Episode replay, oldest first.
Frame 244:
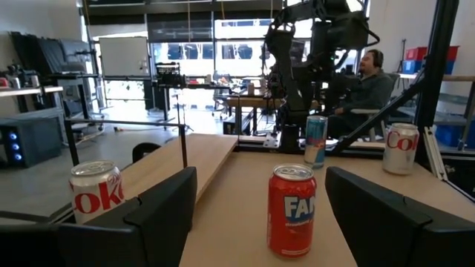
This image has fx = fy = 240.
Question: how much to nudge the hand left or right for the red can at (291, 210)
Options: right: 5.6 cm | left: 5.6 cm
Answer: right: 5.6 cm

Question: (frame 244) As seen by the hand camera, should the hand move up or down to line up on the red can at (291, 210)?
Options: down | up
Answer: down

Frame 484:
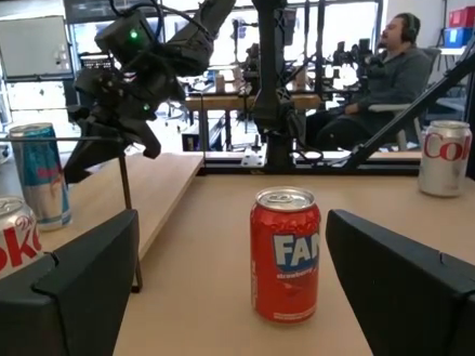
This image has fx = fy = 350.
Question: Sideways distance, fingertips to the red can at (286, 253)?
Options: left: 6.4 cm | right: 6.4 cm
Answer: right: 6.4 cm

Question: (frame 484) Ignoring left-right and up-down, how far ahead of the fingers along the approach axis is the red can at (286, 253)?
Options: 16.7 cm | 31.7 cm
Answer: 16.7 cm

